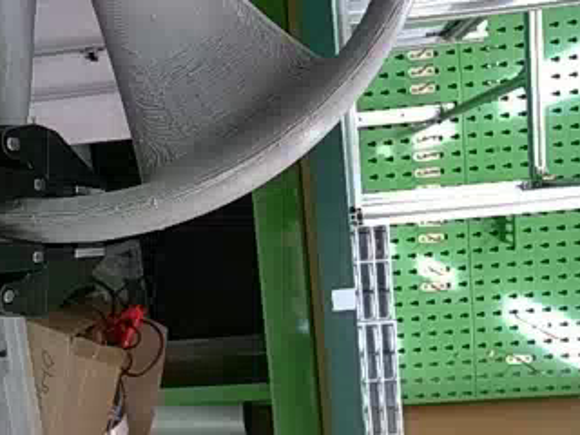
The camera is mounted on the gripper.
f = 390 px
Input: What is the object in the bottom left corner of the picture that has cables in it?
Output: It is an open cardboard box.
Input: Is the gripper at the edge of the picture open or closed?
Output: It appears to be open.
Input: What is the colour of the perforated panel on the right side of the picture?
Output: Green.
Input: Tell me the distance from the viewpoint to the cardboard box located at [78, 372]. In centimetres, please. Format: JSON
Output: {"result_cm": 65.5}
